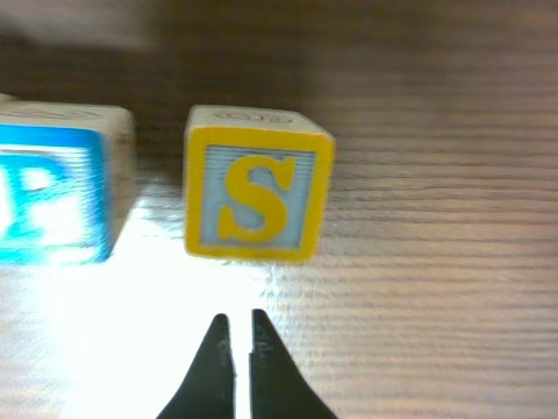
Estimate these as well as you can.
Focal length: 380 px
**From the camera's perspective on the wrist, up or down to point at the cube seen at 259,150?**
The gripper should go up.

**Quick one: lateral offset from the jaws to the cube seen at 259,150?**
Something like 0.6 cm to the right.

**the depth at the cube seen at 259,150?**
Approximately 7.8 cm.

